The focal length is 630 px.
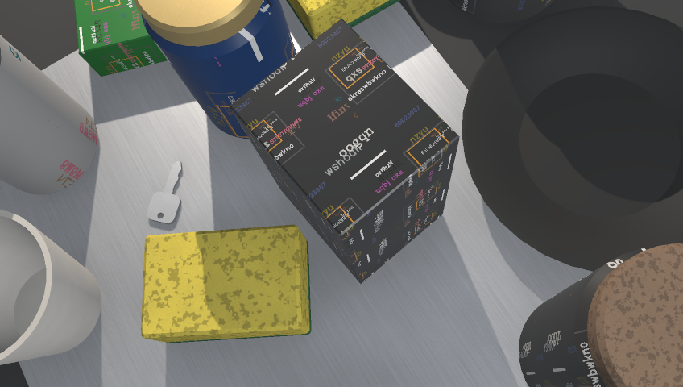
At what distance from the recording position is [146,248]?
34.4cm

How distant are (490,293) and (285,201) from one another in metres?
0.13

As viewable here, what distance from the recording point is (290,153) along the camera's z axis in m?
0.26

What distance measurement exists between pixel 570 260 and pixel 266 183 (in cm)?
18.3

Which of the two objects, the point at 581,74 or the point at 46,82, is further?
the point at 581,74

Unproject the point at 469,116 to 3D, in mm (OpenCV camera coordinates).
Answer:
(75, -45, 369)

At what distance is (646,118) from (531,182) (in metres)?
0.08

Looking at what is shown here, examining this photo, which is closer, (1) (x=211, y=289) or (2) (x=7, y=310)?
(1) (x=211, y=289)

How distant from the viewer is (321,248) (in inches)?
14.77

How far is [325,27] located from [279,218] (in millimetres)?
126

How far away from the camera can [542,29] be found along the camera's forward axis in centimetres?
38.2

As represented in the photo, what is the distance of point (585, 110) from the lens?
38.1 centimetres

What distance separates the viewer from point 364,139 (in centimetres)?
26.2

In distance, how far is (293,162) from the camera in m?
0.26

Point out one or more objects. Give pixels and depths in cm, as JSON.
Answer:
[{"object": "plate", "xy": [581, 134], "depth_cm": 37.7}, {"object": "box", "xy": [351, 147], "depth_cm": 26.1}]

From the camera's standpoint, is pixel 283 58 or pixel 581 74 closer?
pixel 283 58

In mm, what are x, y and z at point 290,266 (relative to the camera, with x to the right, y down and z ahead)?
(-27, 39, 334)

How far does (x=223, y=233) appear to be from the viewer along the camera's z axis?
0.34m
